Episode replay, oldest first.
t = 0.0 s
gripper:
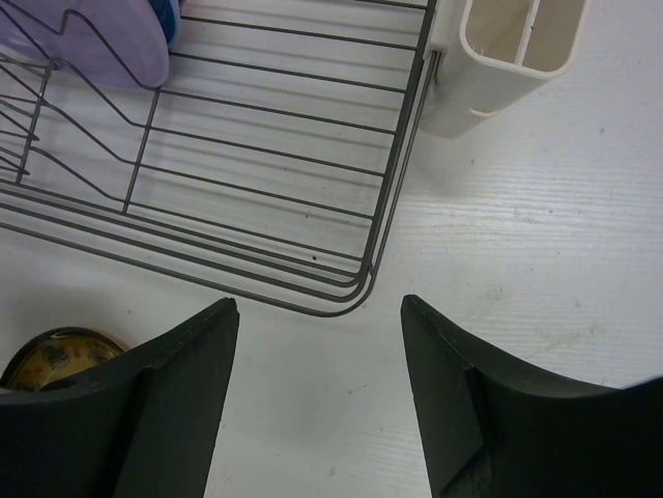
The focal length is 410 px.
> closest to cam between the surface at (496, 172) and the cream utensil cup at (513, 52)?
cream utensil cup at (513, 52)
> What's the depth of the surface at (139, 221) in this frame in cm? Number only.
33.8
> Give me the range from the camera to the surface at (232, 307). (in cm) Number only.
14.2
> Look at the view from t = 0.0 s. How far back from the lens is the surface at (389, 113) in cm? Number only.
30.1
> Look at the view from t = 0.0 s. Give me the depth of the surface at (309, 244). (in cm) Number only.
30.7
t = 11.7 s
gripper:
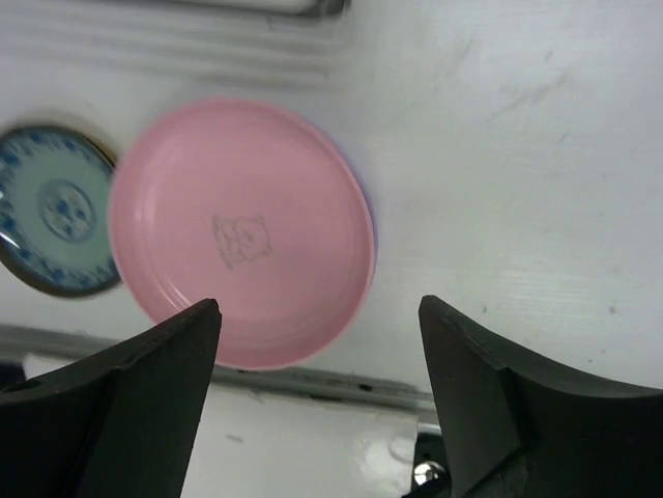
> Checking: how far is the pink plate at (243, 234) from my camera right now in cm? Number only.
33.0
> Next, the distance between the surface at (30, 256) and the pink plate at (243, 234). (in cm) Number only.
20.6
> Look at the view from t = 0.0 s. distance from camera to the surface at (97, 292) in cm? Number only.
34.1
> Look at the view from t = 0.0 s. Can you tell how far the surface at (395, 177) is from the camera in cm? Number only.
29.5
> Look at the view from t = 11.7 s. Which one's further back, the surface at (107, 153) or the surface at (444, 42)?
surface at (107, 153)
